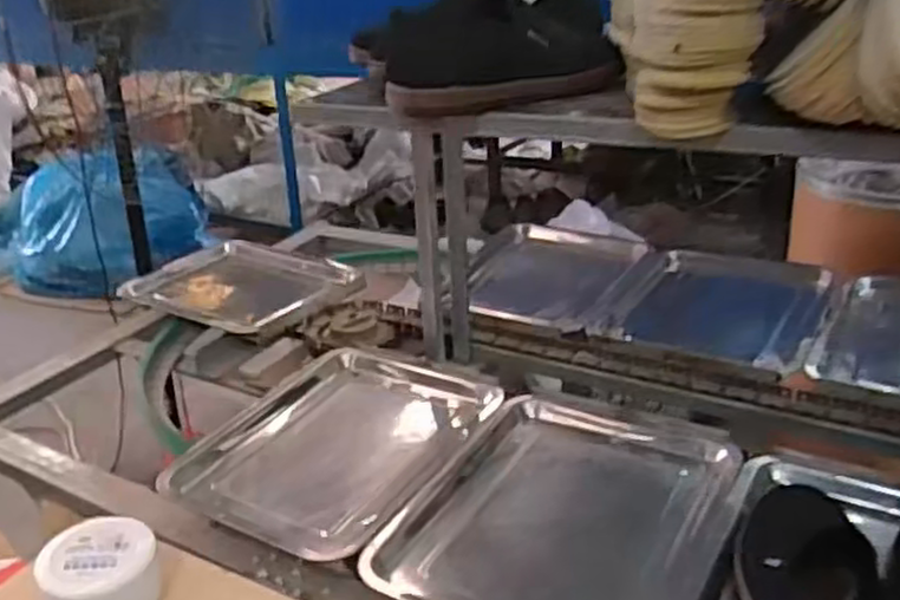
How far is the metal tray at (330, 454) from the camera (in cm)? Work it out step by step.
Opposite edges: (156, 484), (503, 393)
Physical span ~ 41.7 cm
Span in the image = sqrt((503 - 156)**2 + (484 - 393)**2) = 359 px
Focal length ~ 850 px
Distance from the camera = focal length * physical span / span in the image = 850 * 41.7 / 359 = 98.7 cm
